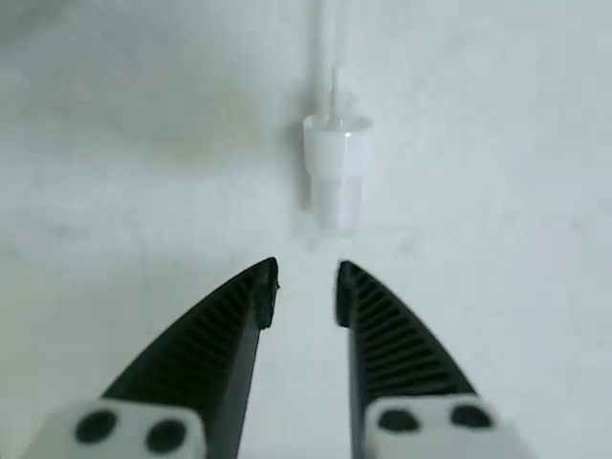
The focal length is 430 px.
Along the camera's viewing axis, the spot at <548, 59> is 15.9 cm out.
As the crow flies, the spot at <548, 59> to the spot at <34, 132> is 18.1 cm.
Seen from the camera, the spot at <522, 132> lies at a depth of 17.0 cm.
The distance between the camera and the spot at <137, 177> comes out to 15.5 cm.
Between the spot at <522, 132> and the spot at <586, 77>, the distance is 3.0 cm.
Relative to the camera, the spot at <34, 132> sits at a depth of 14.3 cm.
